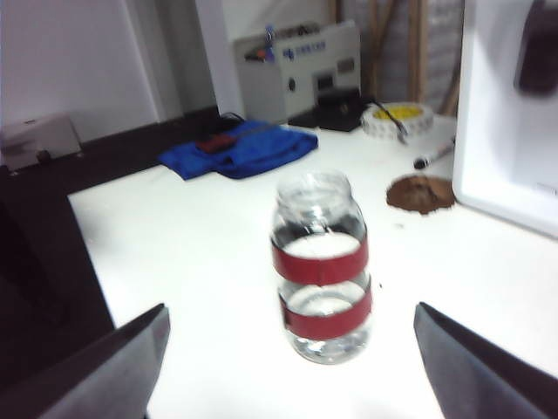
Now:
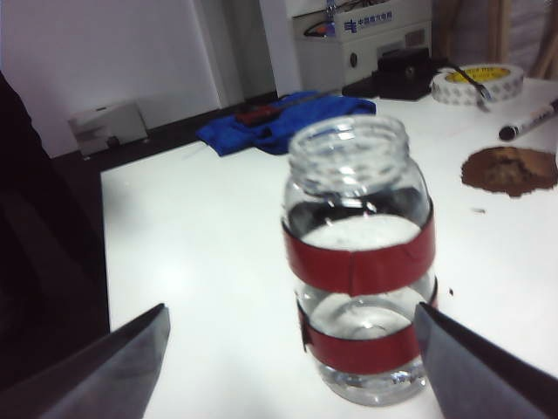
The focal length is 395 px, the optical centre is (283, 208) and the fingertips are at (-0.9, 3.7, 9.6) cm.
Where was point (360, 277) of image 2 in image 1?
[325, 276]
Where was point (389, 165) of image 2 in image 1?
[339, 202]
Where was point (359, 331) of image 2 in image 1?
[322, 311]
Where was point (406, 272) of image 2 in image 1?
[352, 272]
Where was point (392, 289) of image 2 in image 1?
[343, 282]
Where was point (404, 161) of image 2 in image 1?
[349, 199]
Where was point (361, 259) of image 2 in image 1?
[325, 264]
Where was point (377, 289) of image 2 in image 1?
[334, 283]
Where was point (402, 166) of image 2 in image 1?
[347, 202]
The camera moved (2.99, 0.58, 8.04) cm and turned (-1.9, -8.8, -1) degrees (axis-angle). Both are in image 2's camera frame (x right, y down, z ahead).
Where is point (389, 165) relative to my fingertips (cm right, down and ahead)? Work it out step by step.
Match in image 1: (339, 202)
Lens distortion: small
Corrected for the turn = (339, 202) rotated by (1.9, 8.8, 1) degrees = (403, 190)
Disparity in y = 190 - 165 = 25 px
Pixels from centre = 190 - 208 = -18 px
Depth = (focal length * move down - pixels from centre * move ahead) / disparity = (395 * 0.58 - (-18) * 8.04) / 25 = (229.1 - (-144.72)) / 25 = 373.82 / 25 = 15.0 cm
Right of the camera = (x - centre x) * depth / focal length = (389 - 283) * 15.0 / 395 = 4.0 cm
Down from the camera = (y - centre y) * depth / focal length = (165 - 208) * 15.0 / 395 = -1.6 cm
Offset = (right, down, depth) - fingertips = (4.0, -1.6, 15.0) - (-0.9, 3.7, 9.6) = (4.9, -5.3, 5.4) cm
Between the fingers? no
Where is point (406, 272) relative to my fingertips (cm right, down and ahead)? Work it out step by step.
Match in image 1: (352, 272)
Lens distortion: small
Corrected for the turn = (352, 272) rotated by (1.9, 8.8, 1) degrees = (415, 263)
Disparity in x = 415 - 406 = 9 px, too small to triangulate
Estimated depth ~ 14.9 cm
Right of the camera = (x - centre x) * depth / focal length = (406 - 283) * 14.9 / 395 = 4.6 cm
Down from the camera = (y - centre y) * depth / focal length = (272 - 208) * 14.9 / 395 = 2.4 cm
Offset = (right, down, depth) - fingertips = (4.6, 2.4, 14.9) - (-0.9, 3.7, 9.6) = (5.5, -1.3, 5.3) cm
Between the fingers? no
